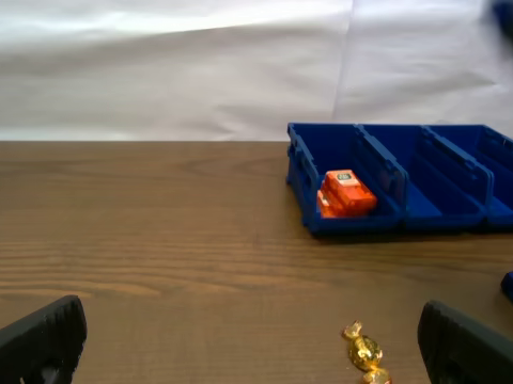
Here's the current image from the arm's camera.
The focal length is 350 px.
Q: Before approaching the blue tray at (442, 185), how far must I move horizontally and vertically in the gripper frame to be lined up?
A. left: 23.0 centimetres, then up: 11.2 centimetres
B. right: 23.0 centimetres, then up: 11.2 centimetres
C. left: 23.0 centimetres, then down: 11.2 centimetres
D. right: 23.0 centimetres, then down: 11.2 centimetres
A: D
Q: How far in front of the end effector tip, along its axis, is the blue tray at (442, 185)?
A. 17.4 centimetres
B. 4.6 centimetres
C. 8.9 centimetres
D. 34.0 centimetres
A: D
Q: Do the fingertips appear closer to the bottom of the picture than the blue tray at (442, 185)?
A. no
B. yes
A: B
